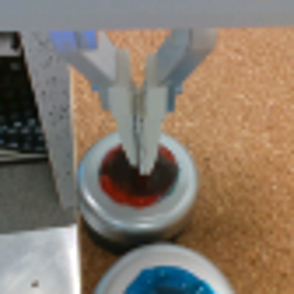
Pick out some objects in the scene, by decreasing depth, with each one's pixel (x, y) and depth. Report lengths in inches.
black keyboard: [19, 117]; 70.9 in
gray speckled panel: [50, 78]; 43.7 in
silver metal plate: [33, 260]; 25.1 in
silver blue container: [166, 267]; 6.3 in

